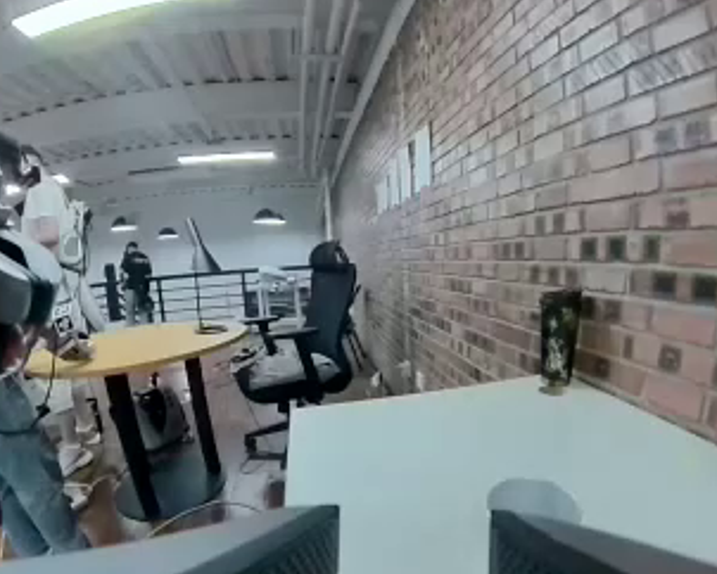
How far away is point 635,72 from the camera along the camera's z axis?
0.496 meters

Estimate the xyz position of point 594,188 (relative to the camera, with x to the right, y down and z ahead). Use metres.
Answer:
(0.470, -0.215, 0.630)

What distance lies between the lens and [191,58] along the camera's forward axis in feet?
9.993

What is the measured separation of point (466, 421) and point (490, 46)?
3.637 feet

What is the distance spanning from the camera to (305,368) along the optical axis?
65.53 inches

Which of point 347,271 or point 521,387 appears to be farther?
point 347,271

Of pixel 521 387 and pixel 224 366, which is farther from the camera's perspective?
pixel 224 366

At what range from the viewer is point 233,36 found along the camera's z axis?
9.206 ft

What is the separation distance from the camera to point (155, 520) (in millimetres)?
1293

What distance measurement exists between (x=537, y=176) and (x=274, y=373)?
140.4cm

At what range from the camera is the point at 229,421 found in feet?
7.625

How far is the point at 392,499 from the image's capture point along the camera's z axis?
14.79 inches

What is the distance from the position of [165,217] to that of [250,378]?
4250 mm

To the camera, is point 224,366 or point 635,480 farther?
point 224,366

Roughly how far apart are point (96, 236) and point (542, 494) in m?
6.448

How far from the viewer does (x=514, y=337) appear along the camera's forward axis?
948 millimetres

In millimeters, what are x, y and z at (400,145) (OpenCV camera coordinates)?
(224, -823, 2035)

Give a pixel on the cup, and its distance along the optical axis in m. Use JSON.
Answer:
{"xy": [537, 499], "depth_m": 0.233}
